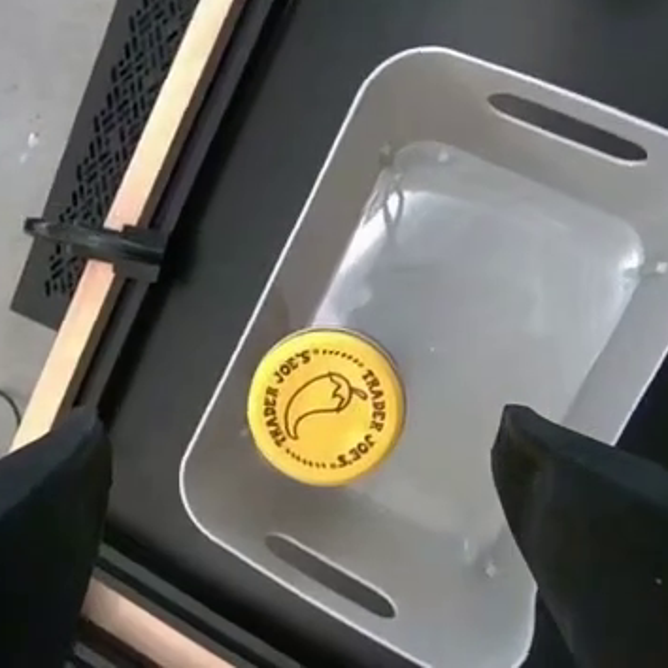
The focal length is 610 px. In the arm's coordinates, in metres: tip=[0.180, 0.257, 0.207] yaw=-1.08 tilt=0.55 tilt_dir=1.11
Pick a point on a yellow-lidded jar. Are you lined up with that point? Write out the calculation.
Yellow-lidded jar: pixel (325, 404)
Going straight down, the gripper lands at: (366, 425)
Error right in the image ~ -0.012 m
Error up in the image ~ 0.007 m
Image right, in the arm's axes = (cos(yaw), sin(yaw)) = (cos(-1.08), sin(-1.08)) = (0.471, -0.882)
Image up, in the arm's axes = (-sin(yaw), cos(yaw)) = (0.882, 0.471)
Move = error right * image right + error up * image up = -0.012 * (0.471, -0.882) + 0.007 * (0.882, 0.471) = (0.001, 0.014) m
Goal = tip + move = (0.180, 0.257) + (0.001, 0.014) = (0.181, 0.271) m
Distance to move = sqrt(0.001**2 + 0.014**2) = 0.014 m
Lined up (within 0.02 m)? 0.014 < 0.02, so yes
